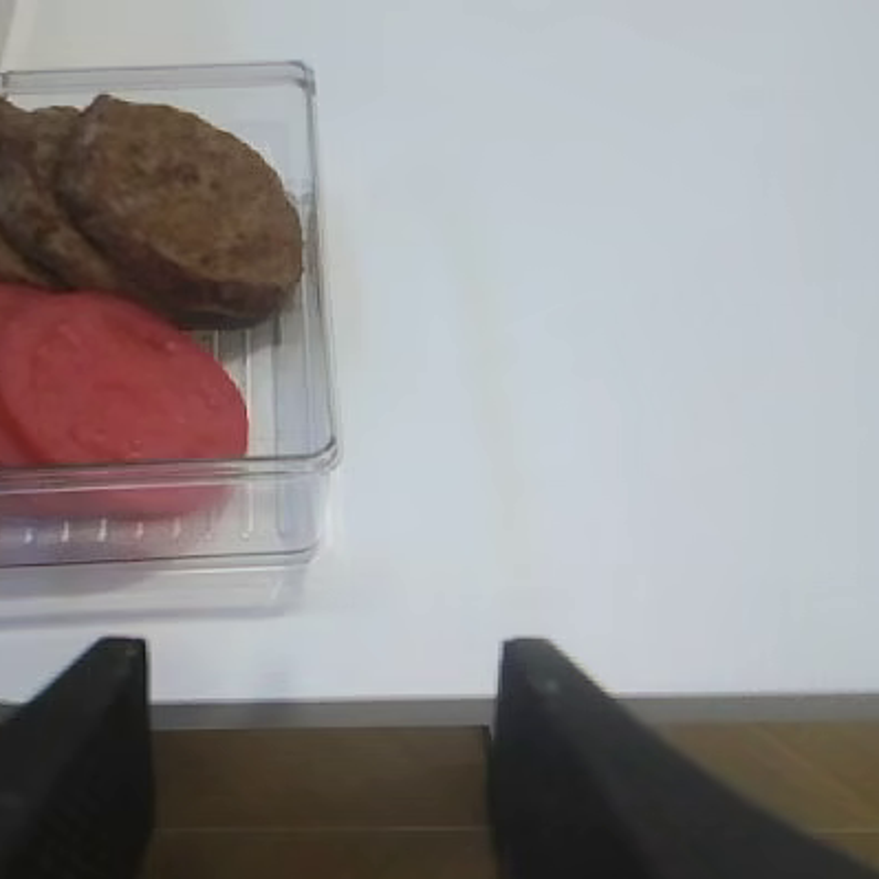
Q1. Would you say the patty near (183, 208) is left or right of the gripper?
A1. Left

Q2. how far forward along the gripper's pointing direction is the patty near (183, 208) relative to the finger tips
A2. About 26.8 cm

